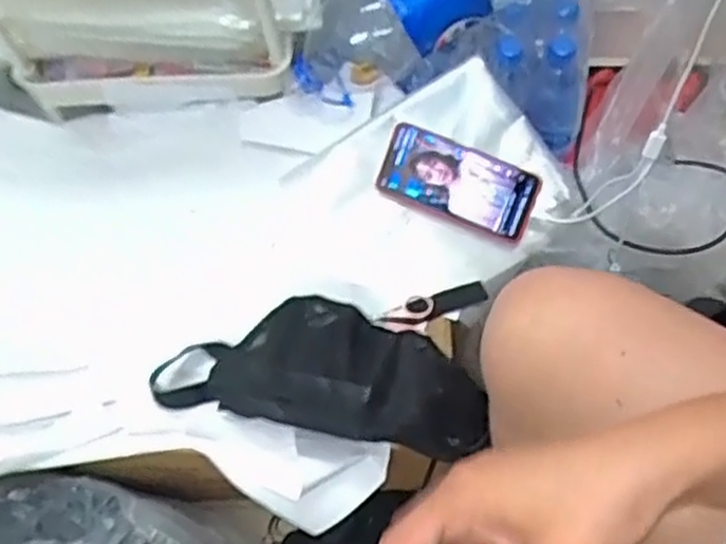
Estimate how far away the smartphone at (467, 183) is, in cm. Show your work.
Edges: (384, 156), (531, 214)
Physical size across the line of sight ≈ 17.2 cm
Apparent size = √((531 - 384)² + (214 - 156)²) = 158 px
Focal length ≈ 790 px
Distance = focal length × physical size / apparent size = 790 × 17.2 / 158 = 86.0 cm
